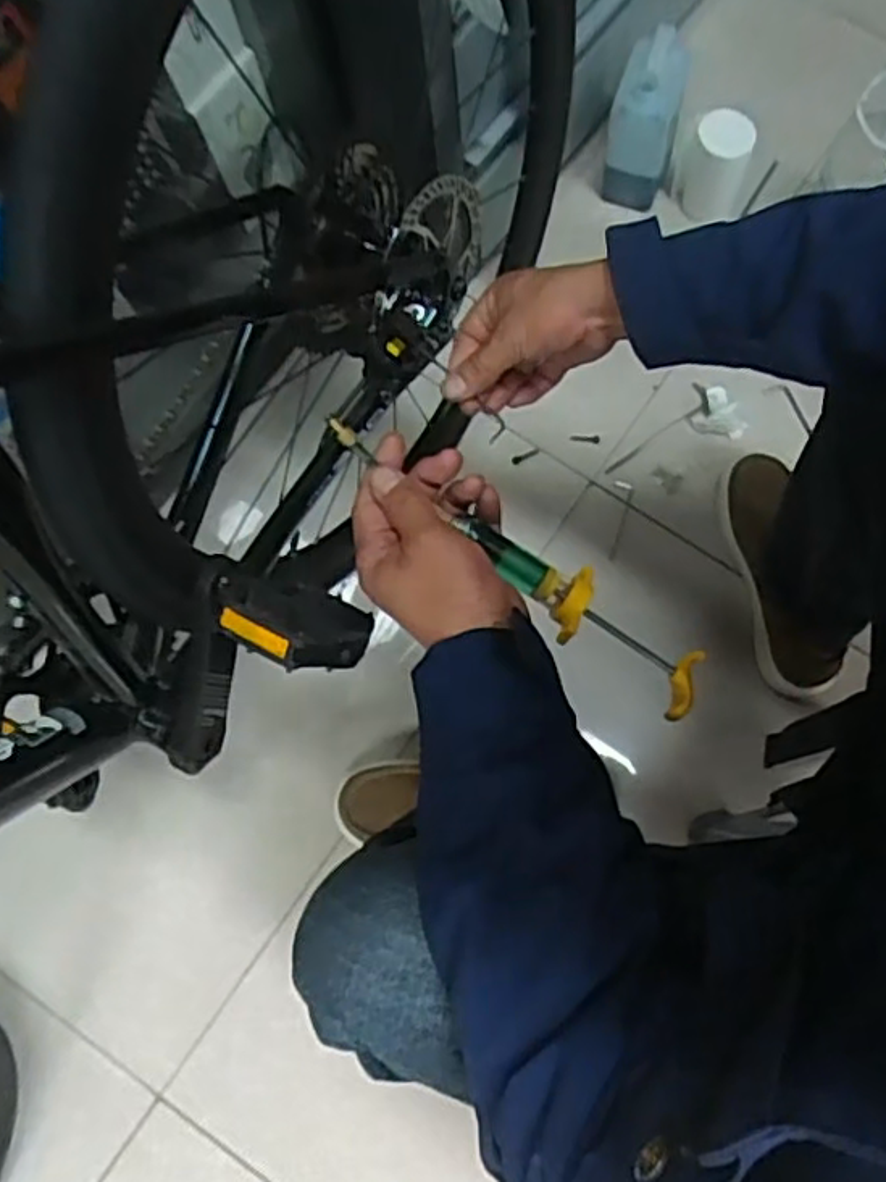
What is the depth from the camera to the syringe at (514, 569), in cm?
56.0
